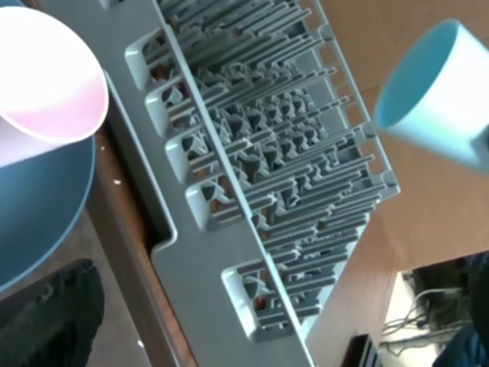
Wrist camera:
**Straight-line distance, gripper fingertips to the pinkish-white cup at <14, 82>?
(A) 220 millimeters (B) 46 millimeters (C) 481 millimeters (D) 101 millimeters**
(A)

